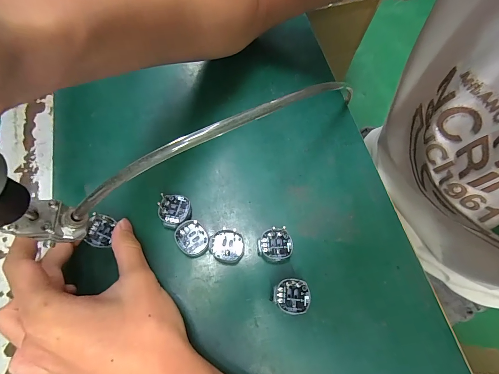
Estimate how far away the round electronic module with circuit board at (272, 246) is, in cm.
23.9
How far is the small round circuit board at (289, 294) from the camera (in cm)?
22.3
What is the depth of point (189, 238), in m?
0.232
